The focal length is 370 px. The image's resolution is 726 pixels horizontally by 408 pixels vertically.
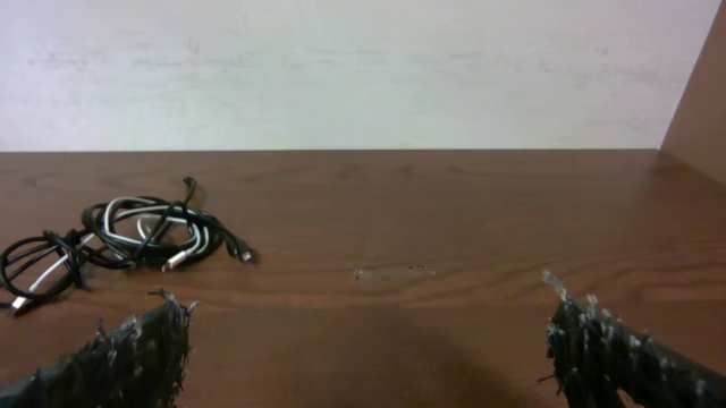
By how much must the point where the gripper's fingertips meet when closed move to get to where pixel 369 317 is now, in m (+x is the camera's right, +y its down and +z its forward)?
(0.008, 0.064, 0.220)

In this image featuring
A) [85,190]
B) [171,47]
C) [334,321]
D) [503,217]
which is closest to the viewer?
[334,321]

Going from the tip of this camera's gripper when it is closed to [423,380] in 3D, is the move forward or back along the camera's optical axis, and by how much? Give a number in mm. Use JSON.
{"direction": "forward", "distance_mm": 171}

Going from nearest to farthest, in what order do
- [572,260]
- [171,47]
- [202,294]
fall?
[202,294]
[572,260]
[171,47]

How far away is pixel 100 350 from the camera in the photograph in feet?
0.222

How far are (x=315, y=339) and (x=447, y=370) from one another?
0.340 feet

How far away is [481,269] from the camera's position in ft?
1.216

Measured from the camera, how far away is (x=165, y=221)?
38.6cm

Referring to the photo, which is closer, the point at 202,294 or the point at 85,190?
the point at 202,294

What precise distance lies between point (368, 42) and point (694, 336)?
498 millimetres

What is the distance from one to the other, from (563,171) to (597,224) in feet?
0.489

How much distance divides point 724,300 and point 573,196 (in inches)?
7.72

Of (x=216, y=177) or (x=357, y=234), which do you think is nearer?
(x=357, y=234)

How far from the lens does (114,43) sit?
0.528 m

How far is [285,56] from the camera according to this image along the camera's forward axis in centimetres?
54.6

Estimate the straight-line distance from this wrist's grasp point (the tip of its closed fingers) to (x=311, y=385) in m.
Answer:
0.194

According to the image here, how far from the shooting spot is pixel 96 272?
355mm

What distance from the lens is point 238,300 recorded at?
12.90 inches

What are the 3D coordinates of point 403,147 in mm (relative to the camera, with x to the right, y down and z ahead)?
(74, -93, 628)

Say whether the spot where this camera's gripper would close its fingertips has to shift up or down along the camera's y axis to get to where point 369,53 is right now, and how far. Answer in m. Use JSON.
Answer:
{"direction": "up", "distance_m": 0.257}

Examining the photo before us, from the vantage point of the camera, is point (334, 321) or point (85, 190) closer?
point (334, 321)

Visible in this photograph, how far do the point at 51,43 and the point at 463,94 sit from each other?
0.615m

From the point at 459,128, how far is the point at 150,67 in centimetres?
49.2

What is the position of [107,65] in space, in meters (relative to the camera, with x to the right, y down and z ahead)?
(-0.375, -0.204, 0.542)

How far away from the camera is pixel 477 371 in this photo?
272 millimetres

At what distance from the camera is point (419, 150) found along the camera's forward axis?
629mm

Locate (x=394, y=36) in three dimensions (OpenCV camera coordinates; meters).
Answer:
(0.051, -0.243, 0.538)
